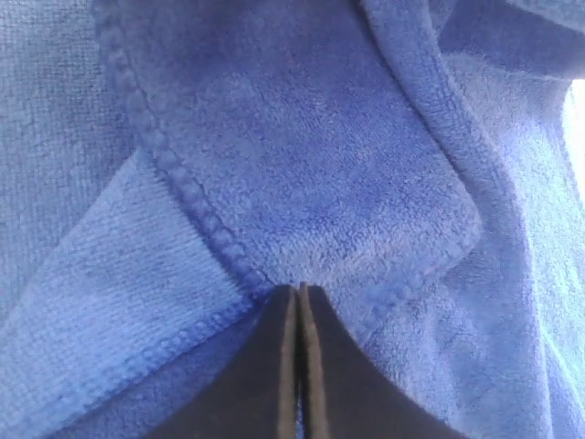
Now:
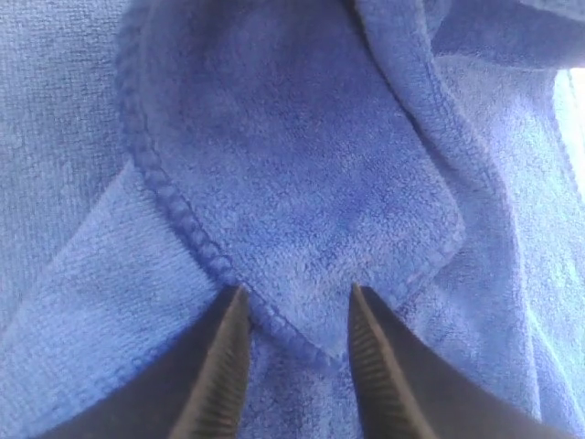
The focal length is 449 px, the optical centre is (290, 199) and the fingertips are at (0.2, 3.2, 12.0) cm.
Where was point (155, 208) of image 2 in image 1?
[169, 191]
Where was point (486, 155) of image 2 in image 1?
[495, 154]
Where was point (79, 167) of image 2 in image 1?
[91, 148]
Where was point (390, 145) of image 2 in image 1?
[405, 139]
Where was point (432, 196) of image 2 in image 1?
[450, 188]
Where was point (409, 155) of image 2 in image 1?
[424, 149]
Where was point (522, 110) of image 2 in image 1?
[527, 116]
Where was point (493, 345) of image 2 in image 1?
[502, 347]
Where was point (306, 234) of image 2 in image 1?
[322, 221]
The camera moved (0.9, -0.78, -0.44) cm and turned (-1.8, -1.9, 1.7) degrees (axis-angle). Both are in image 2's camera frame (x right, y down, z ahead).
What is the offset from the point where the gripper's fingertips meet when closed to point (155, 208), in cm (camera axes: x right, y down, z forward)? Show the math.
In image 1: (169, 191)
Lens distortion: small
Without the rotation = (169, 191) rotated by (1.8, 1.9, -1.7) degrees = (184, 180)
Parallax in x = 184 − 155 = 29 px
Pixels from centre = 184 − 290 = -106 px
Depth = (focal length × move right − pixels from centre × move ahead) ÷ parallax = (449 × 0.9 − (-106) × (-0.44)) ÷ 29 = (404.1 − 46.64) ÷ 29 = 357.46 ÷ 29 = 12.3 cm
Right of the camera = (x − centre x) × depth ÷ focal length = (155 − 290) × 12.3 ÷ 449 = -3.7 cm
Down from the camera = (y − centre y) × depth ÷ focal length = (208 − 199) × 12.3 ÷ 449 = 0.2 cm
Offset = (right, down, depth) − fingertips = (-3.7, 0.2, 12.3) − (0.2, 3.2, 12.0) = (-3.9, -3.0, 0.3) cm
Would closing now pinch that exact spot? no
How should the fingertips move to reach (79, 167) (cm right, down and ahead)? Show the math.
In image 1: (91, 148)
Lens distortion: small
Without the rotation = (91, 148) rotated by (1.8, 1.9, -1.7) degrees = (106, 140)
Parallax in x = 106 − 79 = 27 px
Pixels from centre = 106 − 290 = -184 px
Depth = (focal length × move right − pixels from centre × move ahead) ÷ parallax = (449 × 0.9 − (-184) × (-0.44)) ÷ 27 = (404.1 − 80.96) ÷ 27 = 323.14 ÷ 27 = 12.0 cm
Right of the camera = (x − centre x) × depth ÷ focal length = (79 − 290) × 12.0 ÷ 449 = -5.6 cm
Down from the camera = (y − centre y) × depth ÷ focal length = (167 − 199) × 12.0 ÷ 449 = -0.9 cm
Offset = (right, down, depth) − fingertips = (-5.6, -0.9, 12.0) − (0.2, 3.2, 12.0) = (-5.8, -4.1, 0.0) cm
Would closing now pinch that exact spot? no
